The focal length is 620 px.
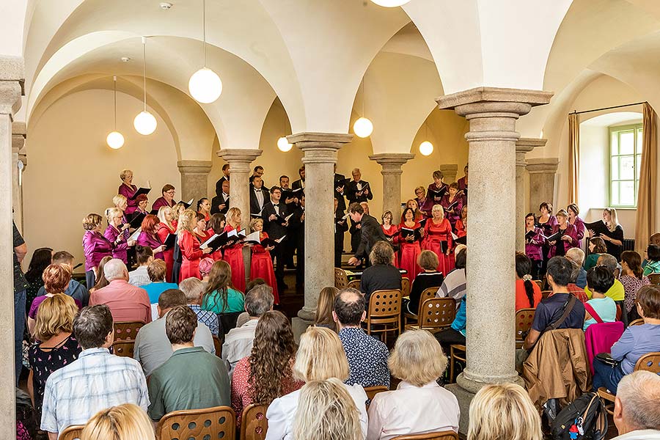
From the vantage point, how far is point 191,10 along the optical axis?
7.29 metres

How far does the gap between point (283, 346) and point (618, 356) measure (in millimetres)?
2246

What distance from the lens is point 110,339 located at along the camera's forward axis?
121 inches

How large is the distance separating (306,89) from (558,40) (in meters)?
3.34

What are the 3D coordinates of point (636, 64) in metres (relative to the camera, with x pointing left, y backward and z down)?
(-4.90, -9.92, -2.49)

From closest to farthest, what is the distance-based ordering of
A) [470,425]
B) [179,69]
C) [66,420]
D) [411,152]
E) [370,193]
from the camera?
[470,425], [66,420], [179,69], [370,193], [411,152]

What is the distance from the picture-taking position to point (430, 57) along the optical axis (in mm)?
9375

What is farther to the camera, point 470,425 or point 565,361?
point 565,361

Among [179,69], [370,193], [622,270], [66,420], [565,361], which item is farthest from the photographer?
[370,193]

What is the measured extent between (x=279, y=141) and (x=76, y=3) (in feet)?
24.5

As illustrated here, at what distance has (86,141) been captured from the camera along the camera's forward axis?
40.8 feet

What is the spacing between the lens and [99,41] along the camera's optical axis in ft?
28.6

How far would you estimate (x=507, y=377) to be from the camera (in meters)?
4.48

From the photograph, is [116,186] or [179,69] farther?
[116,186]

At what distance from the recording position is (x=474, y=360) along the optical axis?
15.0 ft

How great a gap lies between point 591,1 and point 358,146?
8997 millimetres

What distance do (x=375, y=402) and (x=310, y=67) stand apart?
5.08m

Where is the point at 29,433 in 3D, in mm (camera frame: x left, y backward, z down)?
(1727, -3576, 1229)

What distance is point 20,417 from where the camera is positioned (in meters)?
3.46

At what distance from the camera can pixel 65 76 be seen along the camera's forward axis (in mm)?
9789

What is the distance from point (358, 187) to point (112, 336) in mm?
9097

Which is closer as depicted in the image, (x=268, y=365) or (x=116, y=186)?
(x=268, y=365)

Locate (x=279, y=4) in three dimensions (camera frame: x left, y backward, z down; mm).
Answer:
(535, -6527, -2259)
